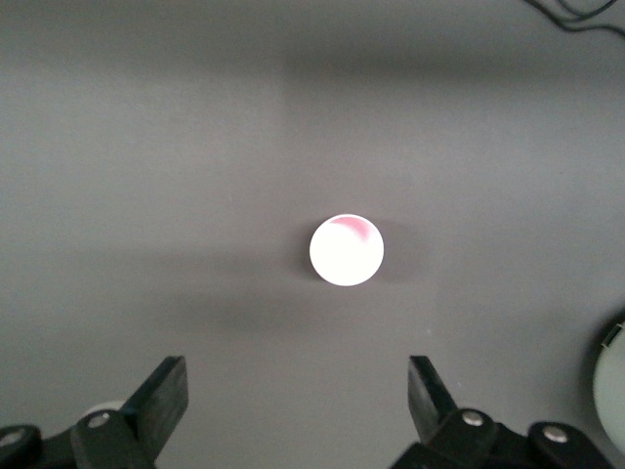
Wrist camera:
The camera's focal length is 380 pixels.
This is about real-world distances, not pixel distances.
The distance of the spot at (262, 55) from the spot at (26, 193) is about 14.1 inches.
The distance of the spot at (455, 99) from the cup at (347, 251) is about 8.8 inches.
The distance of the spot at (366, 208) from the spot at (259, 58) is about 8.8 inches.
